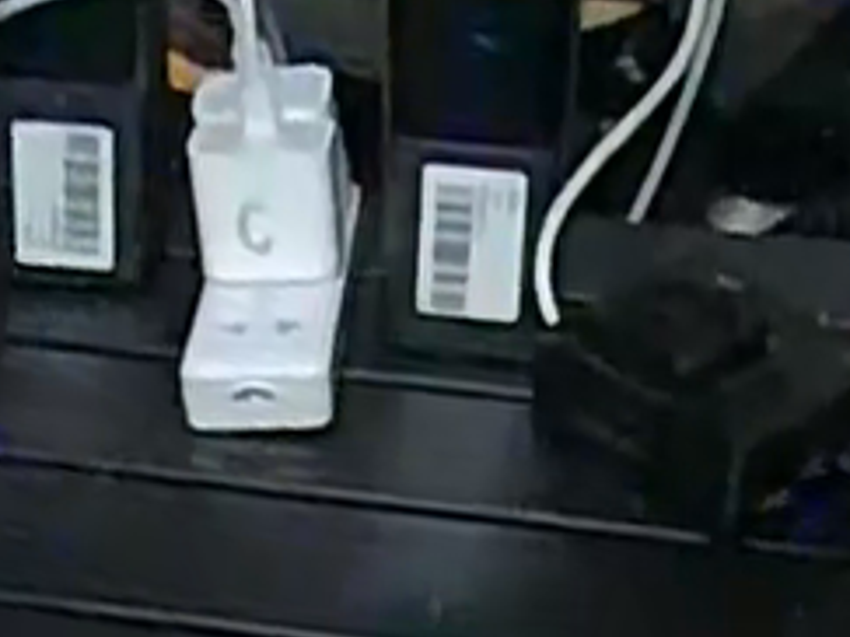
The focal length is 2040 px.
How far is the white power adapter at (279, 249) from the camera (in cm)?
60.2
